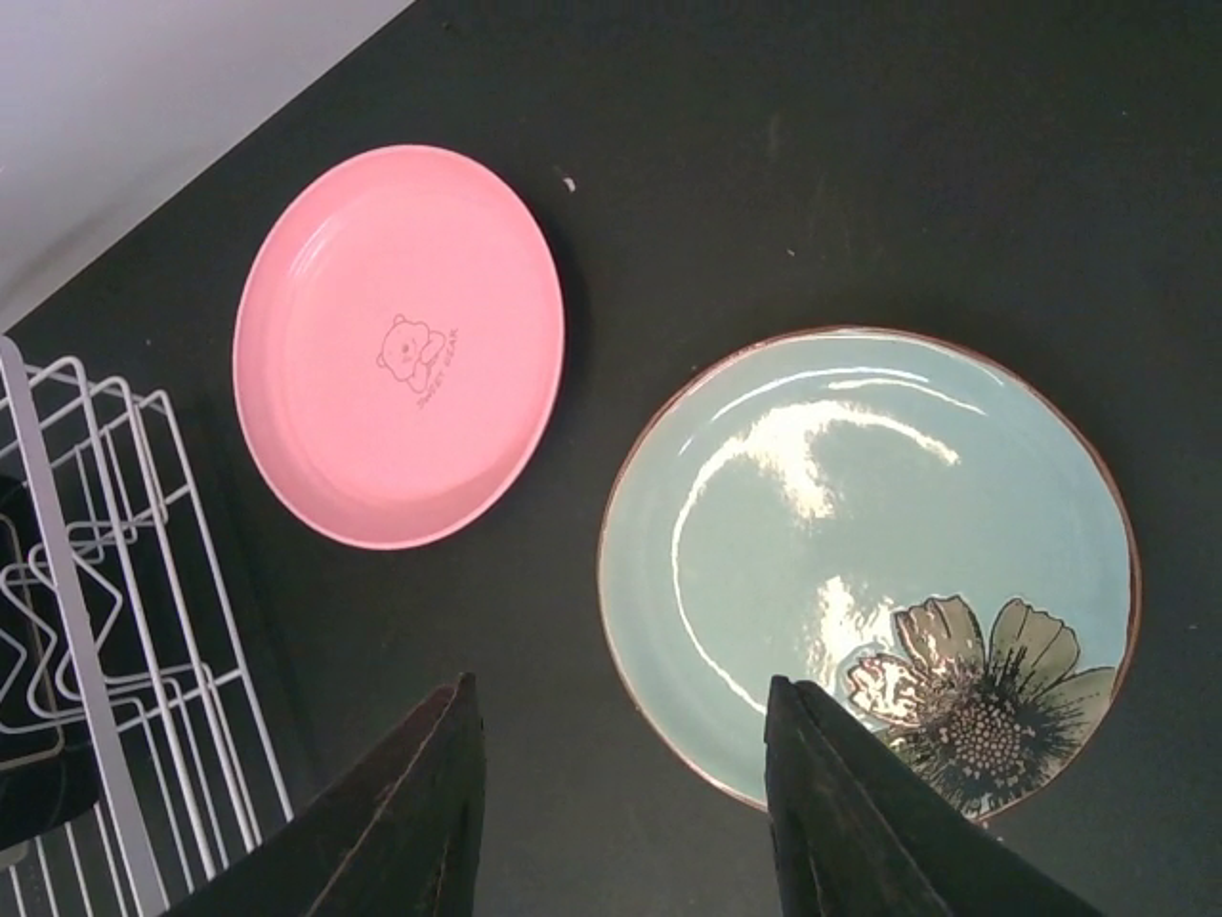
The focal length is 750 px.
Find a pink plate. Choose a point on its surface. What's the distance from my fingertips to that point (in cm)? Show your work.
Where the fingertips would meet: pixel (624, 721), depth ≈ 9.6 cm
Pink plate: pixel (401, 335), depth ≈ 39.3 cm
Forward = object depth - fingertip depth = 39.3 - 9.6 = 29.7 cm
Right of the fingertips ≈ -10.8 cm
Down from the fingertips ≈ -9.9 cm
Straight-line distance = sqrt(forward^2 + right^2 + down^2) = sqrt(29.7^2 + (-10.8)^2 + (-9.9)^2) = 33.1 cm
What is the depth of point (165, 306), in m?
0.466
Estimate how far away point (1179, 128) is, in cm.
27.0
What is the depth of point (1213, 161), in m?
0.265
